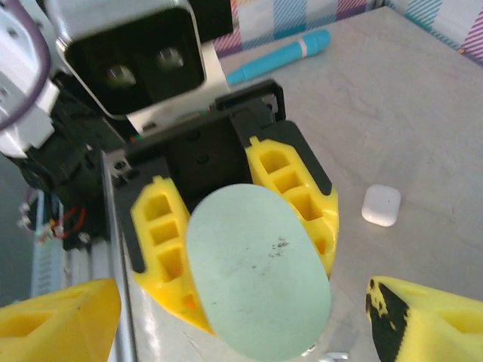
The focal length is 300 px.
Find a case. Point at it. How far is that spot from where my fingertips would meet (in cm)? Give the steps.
Where the fingertips would meet: at (242, 293), depth: about 9.3 cm
Case: at (257, 271), depth: about 9.0 cm
Ahead = object depth - fingertip depth = 9.0 - 9.3 = -0.3 cm
Right of the fingertips: about 0.5 cm
Down from the fingertips: about -0.8 cm
Total distance = sqrt(ahead^2 + right^2 + down^2) = sqrt((-0.3)^2 + 0.5^2 + (-0.8)^2) = 1.0 cm
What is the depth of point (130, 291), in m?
0.39
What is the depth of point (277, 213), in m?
0.10
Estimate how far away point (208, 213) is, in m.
0.10
